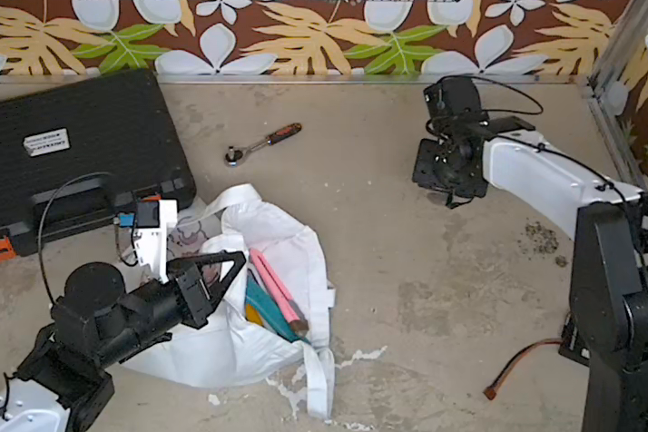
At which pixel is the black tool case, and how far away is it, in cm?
(15, 171), 99.6 cm
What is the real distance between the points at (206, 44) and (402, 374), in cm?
65.4
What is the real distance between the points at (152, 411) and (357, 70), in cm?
71.0
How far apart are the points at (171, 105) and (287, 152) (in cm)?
22.6
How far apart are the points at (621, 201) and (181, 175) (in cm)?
60.4
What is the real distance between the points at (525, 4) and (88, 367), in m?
0.931
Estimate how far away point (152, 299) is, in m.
0.706
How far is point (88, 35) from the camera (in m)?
1.196
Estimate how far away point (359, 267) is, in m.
0.995
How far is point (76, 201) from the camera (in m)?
0.985
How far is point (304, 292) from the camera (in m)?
0.936
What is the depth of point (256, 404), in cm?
86.5
